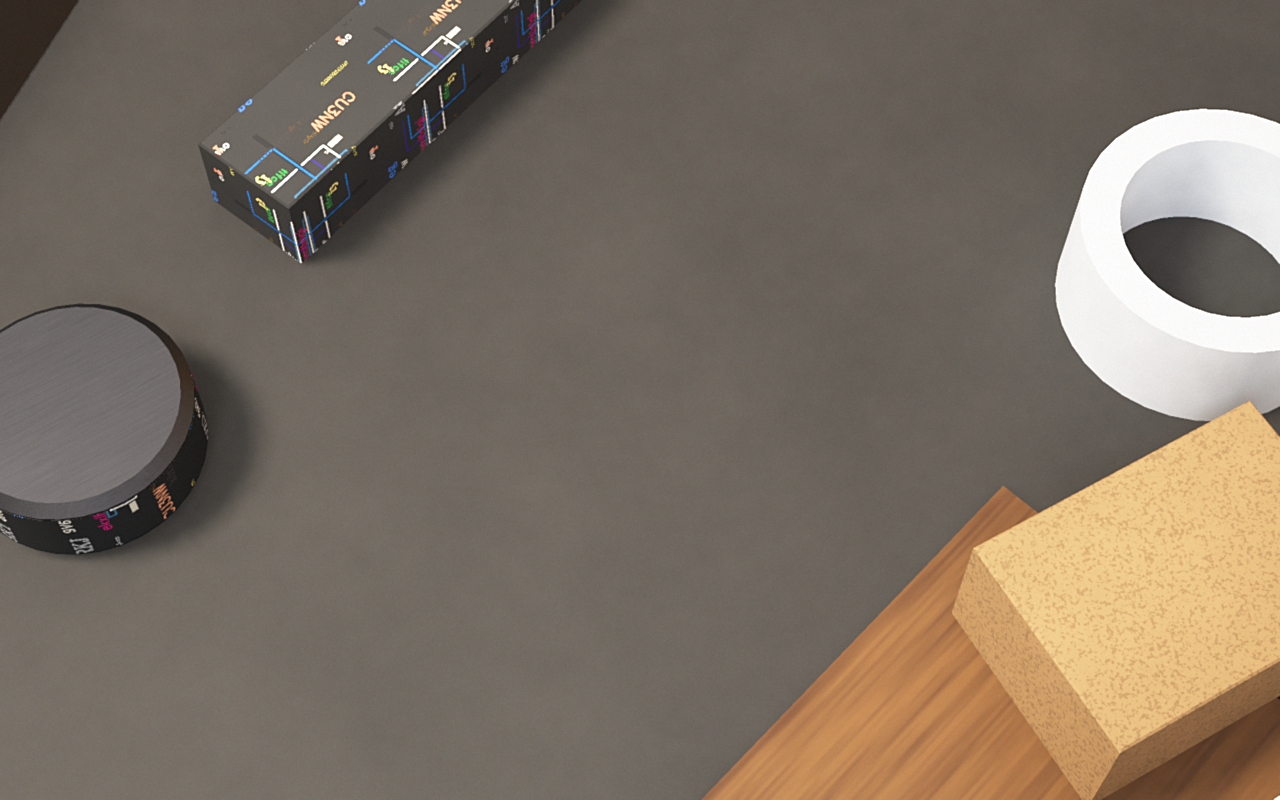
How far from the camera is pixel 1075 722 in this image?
0.647m

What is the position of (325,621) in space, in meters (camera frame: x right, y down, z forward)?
(-0.107, 0.075, 0.704)

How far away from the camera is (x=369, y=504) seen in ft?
2.382

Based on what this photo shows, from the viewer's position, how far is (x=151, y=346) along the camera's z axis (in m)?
0.717

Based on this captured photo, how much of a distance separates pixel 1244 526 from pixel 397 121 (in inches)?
13.26

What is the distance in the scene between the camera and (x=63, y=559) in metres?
0.715

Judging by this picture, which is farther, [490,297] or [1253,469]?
[490,297]

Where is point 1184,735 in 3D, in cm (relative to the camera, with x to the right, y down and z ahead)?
(17.3, 10.6, 65.7)

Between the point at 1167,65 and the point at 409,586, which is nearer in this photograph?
the point at 409,586

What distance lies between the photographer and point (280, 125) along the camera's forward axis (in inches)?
29.99

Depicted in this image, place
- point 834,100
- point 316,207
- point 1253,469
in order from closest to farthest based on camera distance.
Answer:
point 1253,469
point 316,207
point 834,100

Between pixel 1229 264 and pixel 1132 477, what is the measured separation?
0.477 ft

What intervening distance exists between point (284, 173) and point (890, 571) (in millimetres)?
260

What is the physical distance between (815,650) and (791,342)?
12.2 centimetres

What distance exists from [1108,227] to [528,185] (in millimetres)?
219

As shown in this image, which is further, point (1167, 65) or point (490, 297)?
point (1167, 65)

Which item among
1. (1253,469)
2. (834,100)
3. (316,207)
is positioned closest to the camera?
(1253,469)

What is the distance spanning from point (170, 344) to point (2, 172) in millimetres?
131

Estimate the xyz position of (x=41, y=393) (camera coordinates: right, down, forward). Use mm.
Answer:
(-204, -2, 707)

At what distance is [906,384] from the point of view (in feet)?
2.467

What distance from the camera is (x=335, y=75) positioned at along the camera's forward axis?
77.4cm

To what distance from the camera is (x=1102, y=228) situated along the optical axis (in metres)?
0.728

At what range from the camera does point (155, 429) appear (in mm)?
700
